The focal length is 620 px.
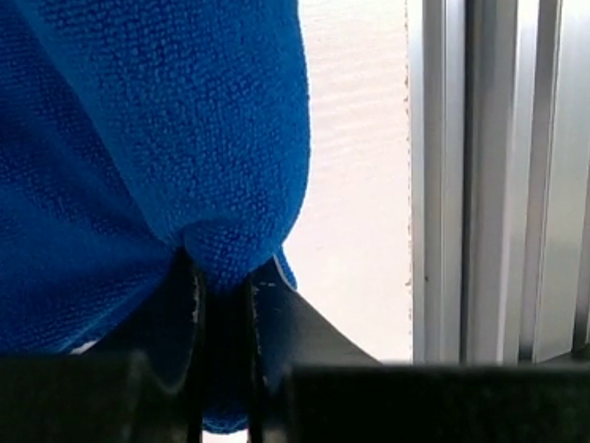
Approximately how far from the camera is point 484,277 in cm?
26.2

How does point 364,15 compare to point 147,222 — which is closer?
point 147,222

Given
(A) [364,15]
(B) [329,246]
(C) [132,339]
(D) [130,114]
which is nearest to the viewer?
(C) [132,339]

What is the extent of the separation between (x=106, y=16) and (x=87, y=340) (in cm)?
8.0

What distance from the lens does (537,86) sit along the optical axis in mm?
233

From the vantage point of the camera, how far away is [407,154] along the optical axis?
0.221 meters

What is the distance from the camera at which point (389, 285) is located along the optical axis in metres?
0.239

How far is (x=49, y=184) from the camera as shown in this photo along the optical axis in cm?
13.2

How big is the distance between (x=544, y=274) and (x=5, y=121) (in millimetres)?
223

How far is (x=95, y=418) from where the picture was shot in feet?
0.108

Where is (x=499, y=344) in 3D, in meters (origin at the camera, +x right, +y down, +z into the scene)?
(0.085, 0.051, 0.274)

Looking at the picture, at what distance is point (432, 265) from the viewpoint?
0.820ft

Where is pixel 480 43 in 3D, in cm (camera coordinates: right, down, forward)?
(6.7, -6.5, 22.7)

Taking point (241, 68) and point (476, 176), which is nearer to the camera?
point (241, 68)

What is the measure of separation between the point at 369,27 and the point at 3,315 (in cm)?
13.6

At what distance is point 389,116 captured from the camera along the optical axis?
8.34 inches

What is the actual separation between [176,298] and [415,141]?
0.142 meters

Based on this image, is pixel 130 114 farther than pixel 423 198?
No

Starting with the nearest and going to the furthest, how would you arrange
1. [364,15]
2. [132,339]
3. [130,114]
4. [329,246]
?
[132,339] → [130,114] → [364,15] → [329,246]

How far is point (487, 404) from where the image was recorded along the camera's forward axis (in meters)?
0.035

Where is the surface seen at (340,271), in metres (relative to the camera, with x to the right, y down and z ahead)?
(0.016, 0.018, 0.227)
